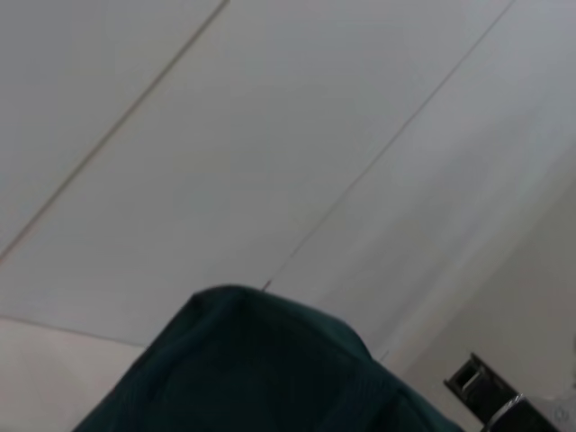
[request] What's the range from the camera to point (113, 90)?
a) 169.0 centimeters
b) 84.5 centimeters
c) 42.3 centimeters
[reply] c
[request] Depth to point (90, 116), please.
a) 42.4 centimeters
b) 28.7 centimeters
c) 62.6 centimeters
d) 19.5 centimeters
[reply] a
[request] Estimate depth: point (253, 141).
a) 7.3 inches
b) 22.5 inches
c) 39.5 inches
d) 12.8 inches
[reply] b
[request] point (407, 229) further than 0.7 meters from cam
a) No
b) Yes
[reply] b
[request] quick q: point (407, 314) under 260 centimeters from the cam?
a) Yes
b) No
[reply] a
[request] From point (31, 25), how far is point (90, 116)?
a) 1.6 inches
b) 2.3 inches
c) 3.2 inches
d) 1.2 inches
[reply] c
